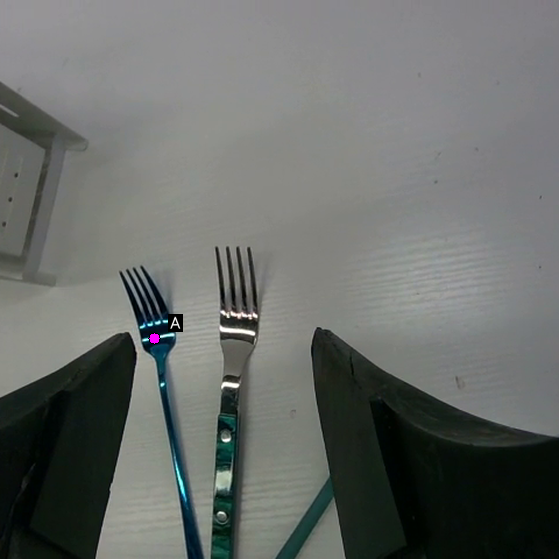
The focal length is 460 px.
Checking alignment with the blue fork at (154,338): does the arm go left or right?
Easy: left.
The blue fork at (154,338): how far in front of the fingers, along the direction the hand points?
0.080 m more.
